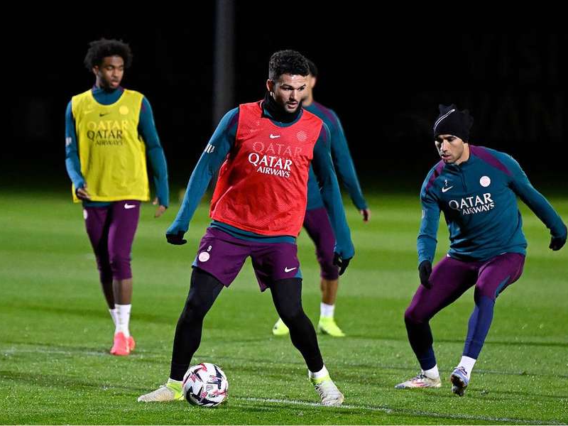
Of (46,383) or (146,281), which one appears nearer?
(46,383)

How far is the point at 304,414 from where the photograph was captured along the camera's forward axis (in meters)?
13.8

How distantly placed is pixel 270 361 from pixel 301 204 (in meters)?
4.12

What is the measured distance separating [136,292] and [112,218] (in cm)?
765

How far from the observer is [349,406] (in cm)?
1441

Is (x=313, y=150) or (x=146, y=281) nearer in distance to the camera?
(x=313, y=150)

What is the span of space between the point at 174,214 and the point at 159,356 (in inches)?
1074

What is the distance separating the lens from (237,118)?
46.0 feet

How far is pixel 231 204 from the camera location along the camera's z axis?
14.1 m

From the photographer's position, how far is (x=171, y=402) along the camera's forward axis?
14372mm

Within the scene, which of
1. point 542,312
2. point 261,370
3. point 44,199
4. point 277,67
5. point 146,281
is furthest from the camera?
point 44,199

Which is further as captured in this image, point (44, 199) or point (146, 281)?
point (44, 199)

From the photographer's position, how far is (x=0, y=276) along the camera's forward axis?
28.7 meters

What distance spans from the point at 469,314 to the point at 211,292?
1016 cm

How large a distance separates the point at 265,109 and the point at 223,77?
36.0m

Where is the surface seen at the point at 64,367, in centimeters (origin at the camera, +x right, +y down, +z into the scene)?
(-149, 104, 1730)

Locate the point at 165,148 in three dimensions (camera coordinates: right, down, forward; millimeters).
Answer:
(-3354, -1823, 72608)

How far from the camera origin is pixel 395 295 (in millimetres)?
26460

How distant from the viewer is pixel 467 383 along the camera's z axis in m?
15.0

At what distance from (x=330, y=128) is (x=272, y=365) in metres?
2.43

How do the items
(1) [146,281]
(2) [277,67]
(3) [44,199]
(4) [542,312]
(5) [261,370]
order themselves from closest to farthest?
(2) [277,67] → (5) [261,370] → (4) [542,312] → (1) [146,281] → (3) [44,199]

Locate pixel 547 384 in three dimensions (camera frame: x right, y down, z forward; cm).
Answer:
(168, 109, 1629)

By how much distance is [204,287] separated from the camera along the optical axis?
1400 cm
